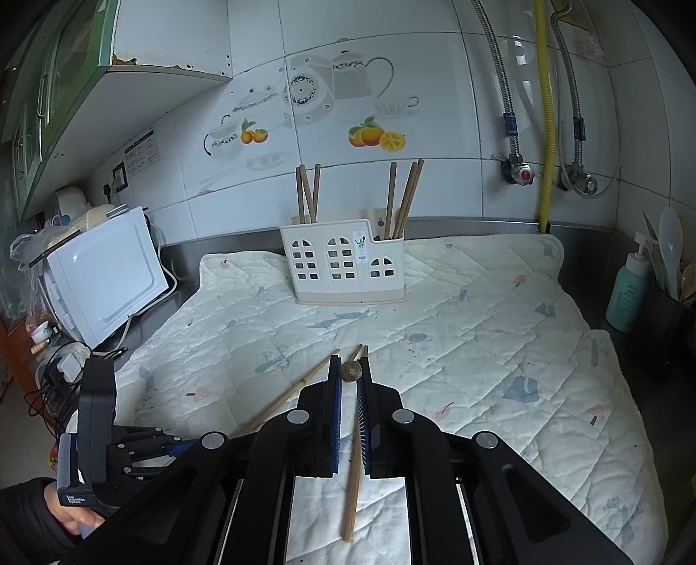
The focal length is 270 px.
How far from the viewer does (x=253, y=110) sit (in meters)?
0.448

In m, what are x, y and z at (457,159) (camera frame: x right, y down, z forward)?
(0.190, -0.216, 0.414)

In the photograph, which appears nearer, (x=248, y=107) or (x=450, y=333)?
(x=450, y=333)

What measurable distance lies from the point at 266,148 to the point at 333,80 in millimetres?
189

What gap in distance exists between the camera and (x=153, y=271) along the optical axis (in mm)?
580

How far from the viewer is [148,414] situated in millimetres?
257

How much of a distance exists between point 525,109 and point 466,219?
245mm

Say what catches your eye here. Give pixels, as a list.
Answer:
- dark utensil pot (670,323)
- teal soap bottle (628,292)
- white microwave (104,278)
- chopstick (356,451)

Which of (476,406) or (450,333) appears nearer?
(476,406)

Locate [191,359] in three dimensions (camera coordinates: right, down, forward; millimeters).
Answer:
(-243, 116, 361)

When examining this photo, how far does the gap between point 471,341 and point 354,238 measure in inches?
8.66

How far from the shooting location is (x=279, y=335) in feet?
1.297

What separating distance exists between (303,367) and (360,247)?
193 mm

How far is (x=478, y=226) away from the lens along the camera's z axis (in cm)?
43.7

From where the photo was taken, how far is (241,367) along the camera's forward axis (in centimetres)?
33.7

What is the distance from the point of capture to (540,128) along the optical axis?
33.5 cm

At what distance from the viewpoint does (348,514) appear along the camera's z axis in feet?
0.513

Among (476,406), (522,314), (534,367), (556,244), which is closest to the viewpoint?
(476,406)
